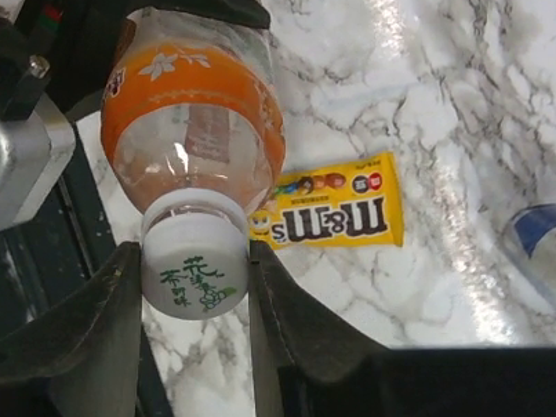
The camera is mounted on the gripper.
Pick the farther one: the surface at 102,28 or the surface at 424,29. Tell me briefly.

the surface at 424,29

In this picture, how far from the camera is the surface at 242,205? Tell me briefly.

Looks like 0.163 m.

From this vantage point, how far off is the surface at 396,137? Tell me briefly.

0.388 m or so.

